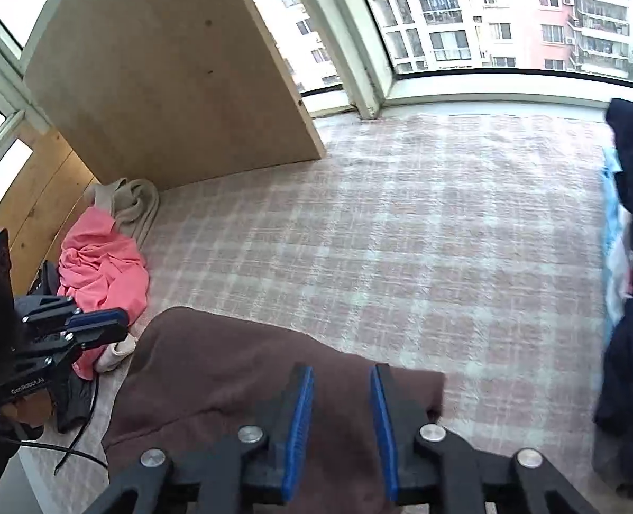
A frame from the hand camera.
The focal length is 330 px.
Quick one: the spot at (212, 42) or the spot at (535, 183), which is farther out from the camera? the spot at (212, 42)
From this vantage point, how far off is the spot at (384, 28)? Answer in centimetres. 32.3cm
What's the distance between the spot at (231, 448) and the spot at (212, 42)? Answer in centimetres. 36.2cm
